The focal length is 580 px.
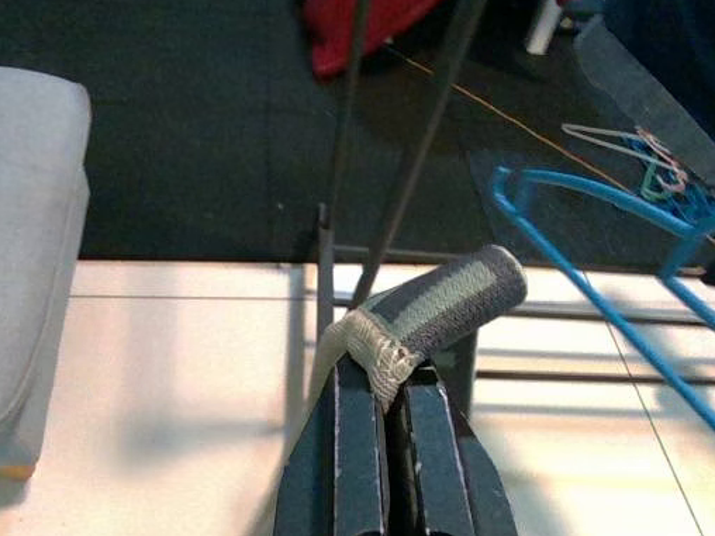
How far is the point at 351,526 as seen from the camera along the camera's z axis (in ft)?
0.21

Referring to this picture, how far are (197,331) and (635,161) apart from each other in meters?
1.10

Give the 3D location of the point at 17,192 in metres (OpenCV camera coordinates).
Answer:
(-0.391, -0.087, 0.636)

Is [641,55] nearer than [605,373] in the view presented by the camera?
Yes

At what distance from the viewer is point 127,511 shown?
75.2 centimetres

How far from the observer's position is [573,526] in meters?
0.83

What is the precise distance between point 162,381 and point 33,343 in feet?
1.08

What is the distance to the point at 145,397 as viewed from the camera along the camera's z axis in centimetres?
85.0

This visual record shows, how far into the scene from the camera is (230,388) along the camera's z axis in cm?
88.2

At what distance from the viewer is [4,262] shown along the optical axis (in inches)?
22.64

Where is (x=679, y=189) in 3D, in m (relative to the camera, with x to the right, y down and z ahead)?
(0.735, -0.180, 1.317)

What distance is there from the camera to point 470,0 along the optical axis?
1.200 feet

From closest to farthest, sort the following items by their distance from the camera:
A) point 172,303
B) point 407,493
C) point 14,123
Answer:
point 407,493 → point 14,123 → point 172,303

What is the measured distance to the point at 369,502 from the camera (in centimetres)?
6.7

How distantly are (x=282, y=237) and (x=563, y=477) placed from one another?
0.64 meters

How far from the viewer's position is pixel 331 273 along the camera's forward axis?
0.87 m

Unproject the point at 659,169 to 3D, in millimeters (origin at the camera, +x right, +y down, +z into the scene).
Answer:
(709, -231, 1354)

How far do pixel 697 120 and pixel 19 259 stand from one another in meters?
0.65

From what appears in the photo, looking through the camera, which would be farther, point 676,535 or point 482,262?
point 676,535

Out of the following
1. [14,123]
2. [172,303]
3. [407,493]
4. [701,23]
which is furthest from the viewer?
[172,303]

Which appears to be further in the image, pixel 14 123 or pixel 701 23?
pixel 14 123

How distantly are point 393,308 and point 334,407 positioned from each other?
0.067 feet

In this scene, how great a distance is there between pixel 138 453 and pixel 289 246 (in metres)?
0.45
